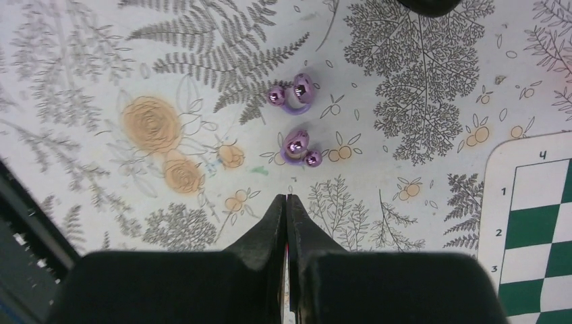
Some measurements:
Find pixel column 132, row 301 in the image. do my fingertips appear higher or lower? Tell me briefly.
The fingertips are higher in the image.
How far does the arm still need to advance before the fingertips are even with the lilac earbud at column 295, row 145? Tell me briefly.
5.4 cm from the fingertips.
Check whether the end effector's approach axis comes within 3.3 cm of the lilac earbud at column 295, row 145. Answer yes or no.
yes
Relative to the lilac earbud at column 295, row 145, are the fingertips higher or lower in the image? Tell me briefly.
The fingertips are lower in the image.
